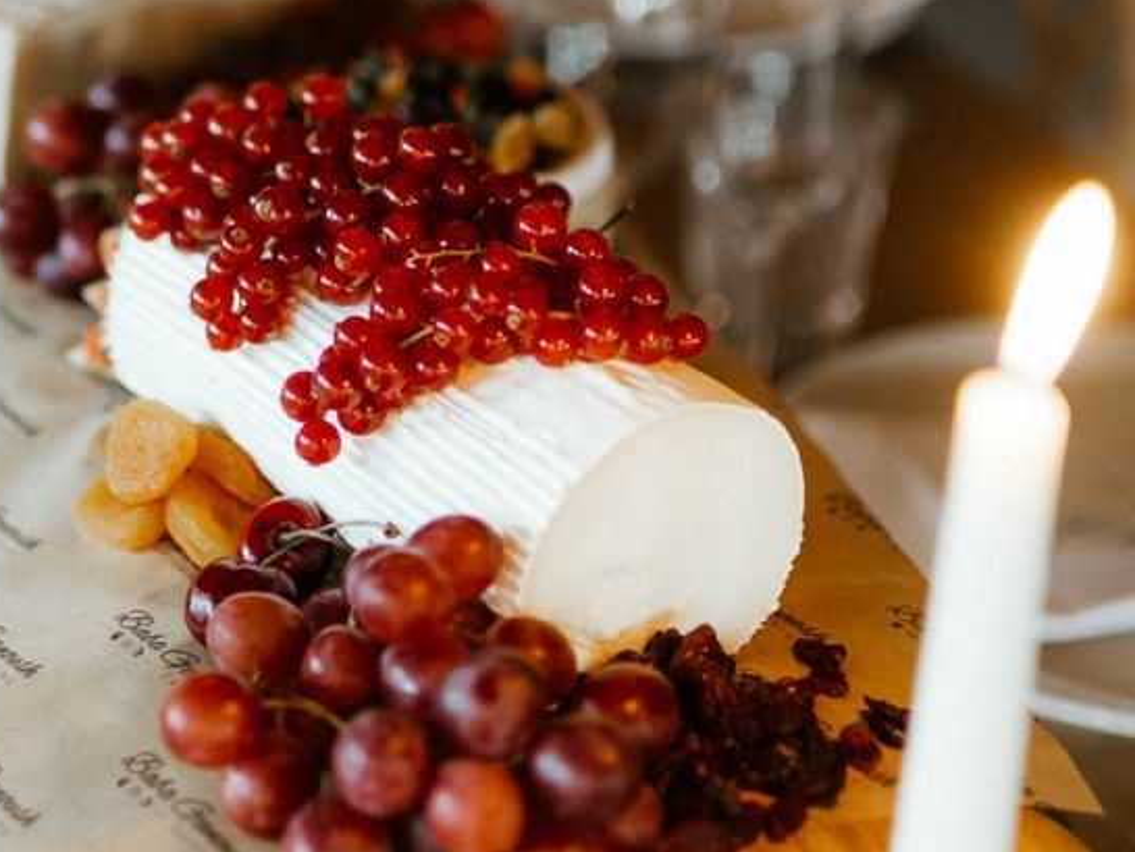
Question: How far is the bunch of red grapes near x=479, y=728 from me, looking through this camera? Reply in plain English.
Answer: It's roughly 25.4 inches from the lens.

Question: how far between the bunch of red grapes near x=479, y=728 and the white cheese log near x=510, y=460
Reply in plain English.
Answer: Straight line: 3.6 inches.

